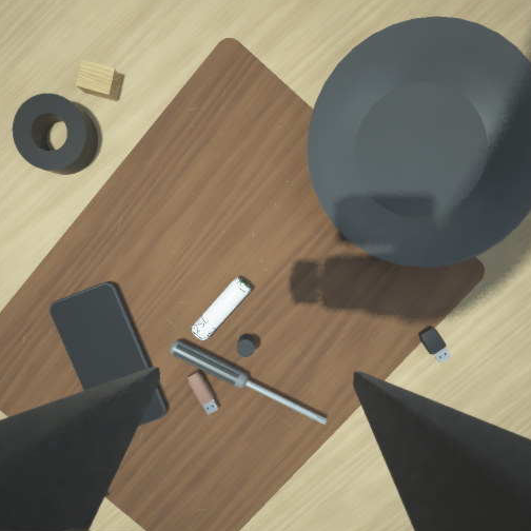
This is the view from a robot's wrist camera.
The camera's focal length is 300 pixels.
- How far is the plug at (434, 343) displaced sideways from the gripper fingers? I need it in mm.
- right: 163 mm
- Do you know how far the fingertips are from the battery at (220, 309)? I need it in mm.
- 175 mm
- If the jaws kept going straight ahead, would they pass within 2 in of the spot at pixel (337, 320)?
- no
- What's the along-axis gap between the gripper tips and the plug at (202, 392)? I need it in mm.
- 177 mm
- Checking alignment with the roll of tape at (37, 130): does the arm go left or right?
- left
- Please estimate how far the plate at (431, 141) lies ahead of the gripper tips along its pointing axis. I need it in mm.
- 184 mm
